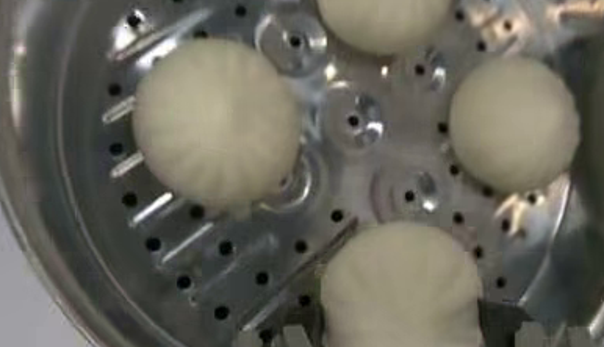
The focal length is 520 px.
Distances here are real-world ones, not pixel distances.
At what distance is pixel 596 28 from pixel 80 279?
10.66 inches

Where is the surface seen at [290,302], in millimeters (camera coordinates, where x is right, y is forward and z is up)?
(-5, 269, -67)

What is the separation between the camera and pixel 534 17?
0.29m

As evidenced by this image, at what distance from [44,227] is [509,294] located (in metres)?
0.23

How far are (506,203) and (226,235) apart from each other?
154mm

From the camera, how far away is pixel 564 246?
0.27 meters

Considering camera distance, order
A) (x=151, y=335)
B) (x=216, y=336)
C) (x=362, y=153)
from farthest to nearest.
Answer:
(x=362, y=153), (x=216, y=336), (x=151, y=335)

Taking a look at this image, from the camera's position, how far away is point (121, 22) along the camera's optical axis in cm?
26.4

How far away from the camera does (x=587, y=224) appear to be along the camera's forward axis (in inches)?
10.25

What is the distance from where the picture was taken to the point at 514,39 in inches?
11.50

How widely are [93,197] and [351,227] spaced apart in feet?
0.40

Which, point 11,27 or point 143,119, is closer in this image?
point 11,27

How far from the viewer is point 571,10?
0.27 meters

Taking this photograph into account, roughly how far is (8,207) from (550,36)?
27.3 centimetres

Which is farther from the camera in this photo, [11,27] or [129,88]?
[129,88]

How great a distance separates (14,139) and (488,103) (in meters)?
0.21

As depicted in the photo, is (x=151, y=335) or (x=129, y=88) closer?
(x=151, y=335)

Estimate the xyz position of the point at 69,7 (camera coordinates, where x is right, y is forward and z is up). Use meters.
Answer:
(-0.097, 0.240, 0.071)

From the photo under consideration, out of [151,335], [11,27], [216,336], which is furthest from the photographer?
[216,336]

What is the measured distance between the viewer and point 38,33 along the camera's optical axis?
0.22 metres

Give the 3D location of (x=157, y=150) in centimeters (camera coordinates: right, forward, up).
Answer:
(-5.9, 22.8, 0.9)

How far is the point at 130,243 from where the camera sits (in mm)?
248

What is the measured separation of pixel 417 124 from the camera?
0.28 metres
